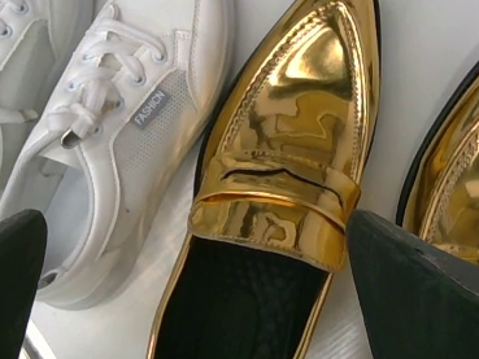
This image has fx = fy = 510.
Moving the chunky white sneaker at (x=24, y=14) which way, left or right, would make it less off-centre in the picture?
Right.

With the camera's rightward direction counted as positive, is the sideways correction the gripper needs to line up with the chunky white sneaker at (x=24, y=14) negative or positive?
Negative.

